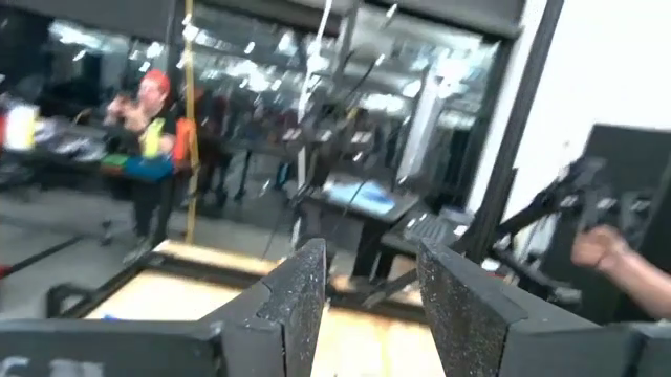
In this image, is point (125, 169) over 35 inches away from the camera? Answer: yes
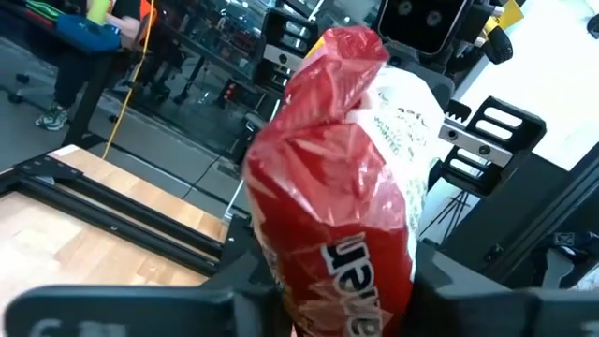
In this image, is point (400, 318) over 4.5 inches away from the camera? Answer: no
